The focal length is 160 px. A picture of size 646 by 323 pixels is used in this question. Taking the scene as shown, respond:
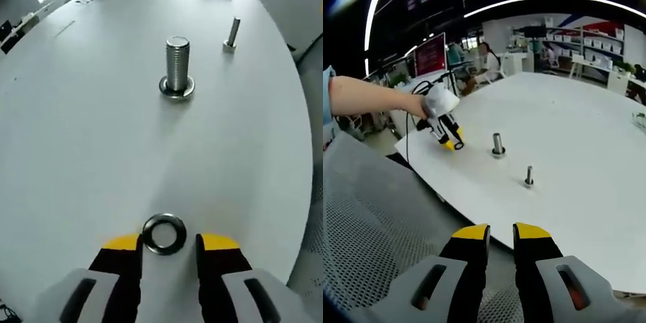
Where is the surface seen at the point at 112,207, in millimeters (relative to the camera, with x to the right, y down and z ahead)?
(-45, 43, 139)

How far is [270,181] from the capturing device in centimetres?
13.4

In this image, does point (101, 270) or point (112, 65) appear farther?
point (112, 65)

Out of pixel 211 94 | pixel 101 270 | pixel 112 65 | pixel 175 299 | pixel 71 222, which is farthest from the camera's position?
pixel 112 65

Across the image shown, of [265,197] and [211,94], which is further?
[211,94]

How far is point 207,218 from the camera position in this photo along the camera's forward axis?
0.131 m

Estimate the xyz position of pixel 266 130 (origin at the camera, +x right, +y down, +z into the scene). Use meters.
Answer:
(0.116, -0.035, 0.147)

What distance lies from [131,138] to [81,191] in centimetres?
7.4

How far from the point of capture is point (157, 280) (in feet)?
0.390

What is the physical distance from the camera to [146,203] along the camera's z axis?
0.453 ft

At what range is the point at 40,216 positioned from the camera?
0.462 ft

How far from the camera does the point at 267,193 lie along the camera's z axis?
0.131 metres

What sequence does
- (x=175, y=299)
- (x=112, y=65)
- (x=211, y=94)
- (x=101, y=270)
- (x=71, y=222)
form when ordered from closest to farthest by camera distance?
1. (x=101, y=270)
2. (x=175, y=299)
3. (x=71, y=222)
4. (x=211, y=94)
5. (x=112, y=65)

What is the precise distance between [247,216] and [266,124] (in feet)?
0.340

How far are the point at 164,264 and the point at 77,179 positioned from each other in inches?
4.71

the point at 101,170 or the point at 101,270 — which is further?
the point at 101,170

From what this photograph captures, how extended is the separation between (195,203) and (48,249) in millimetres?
175

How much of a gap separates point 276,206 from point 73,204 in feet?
0.686

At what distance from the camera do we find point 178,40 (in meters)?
0.098

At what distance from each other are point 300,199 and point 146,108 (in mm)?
202

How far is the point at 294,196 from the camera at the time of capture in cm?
12.7

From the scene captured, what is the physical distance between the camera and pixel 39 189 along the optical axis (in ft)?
0.491

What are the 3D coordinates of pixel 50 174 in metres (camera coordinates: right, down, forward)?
(-0.130, 0.015, 0.153)
